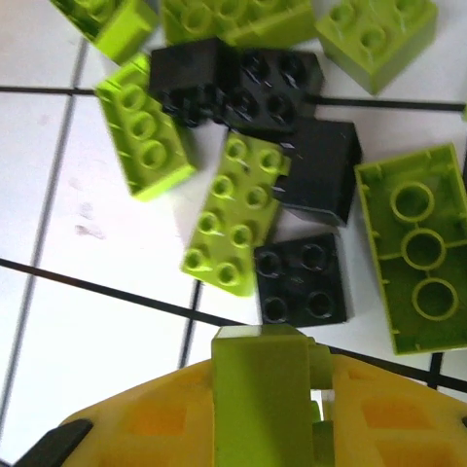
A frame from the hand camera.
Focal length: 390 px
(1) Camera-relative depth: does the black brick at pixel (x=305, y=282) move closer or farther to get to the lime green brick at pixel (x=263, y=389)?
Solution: closer
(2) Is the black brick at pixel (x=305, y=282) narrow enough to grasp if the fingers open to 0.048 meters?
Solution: yes
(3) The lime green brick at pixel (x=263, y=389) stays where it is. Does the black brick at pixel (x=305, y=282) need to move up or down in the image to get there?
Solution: down
